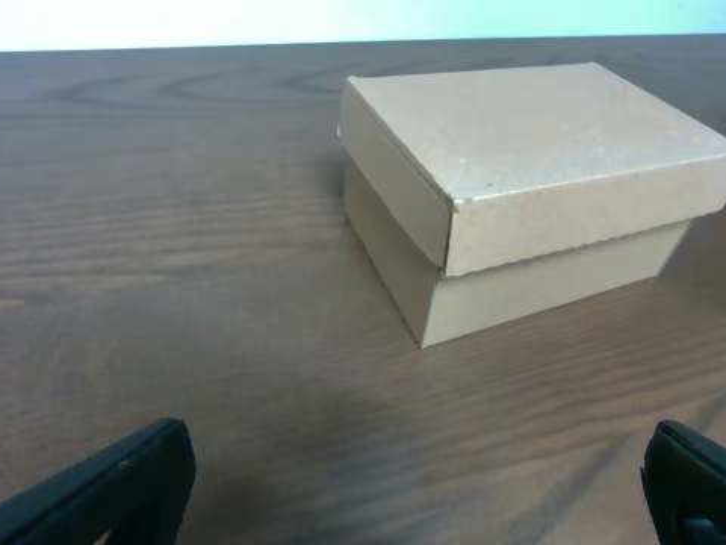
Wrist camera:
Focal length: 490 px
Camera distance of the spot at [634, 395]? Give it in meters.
~0.260 m
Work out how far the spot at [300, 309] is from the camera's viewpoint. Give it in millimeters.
~295 mm
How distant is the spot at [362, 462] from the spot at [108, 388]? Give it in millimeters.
~130 mm
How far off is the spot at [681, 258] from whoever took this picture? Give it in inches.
~13.7 in
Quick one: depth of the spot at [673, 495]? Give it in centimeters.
~8.0 cm
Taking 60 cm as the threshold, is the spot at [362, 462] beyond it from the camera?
nope
